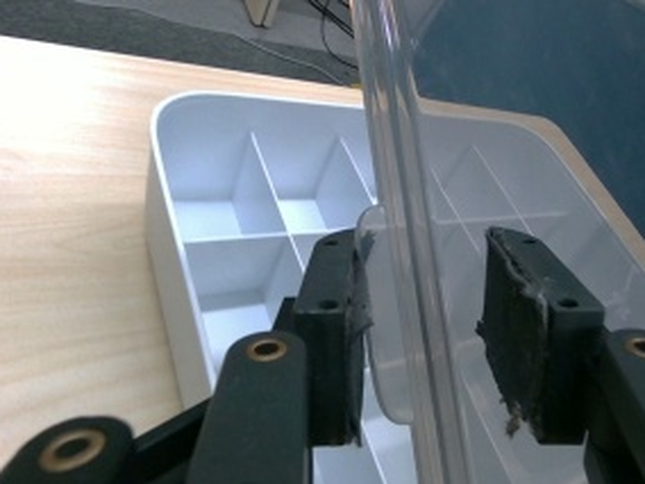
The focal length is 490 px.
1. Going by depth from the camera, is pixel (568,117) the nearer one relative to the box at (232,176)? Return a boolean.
True
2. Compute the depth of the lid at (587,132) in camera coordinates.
0.19 metres
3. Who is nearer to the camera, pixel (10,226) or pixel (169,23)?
Pixel (10,226)
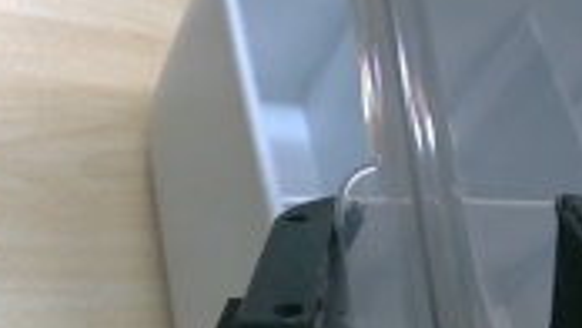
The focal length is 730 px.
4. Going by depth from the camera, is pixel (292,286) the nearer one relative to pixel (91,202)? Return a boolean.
True
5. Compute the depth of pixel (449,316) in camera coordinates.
0.09 metres
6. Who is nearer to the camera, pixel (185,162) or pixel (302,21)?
Pixel (185,162)
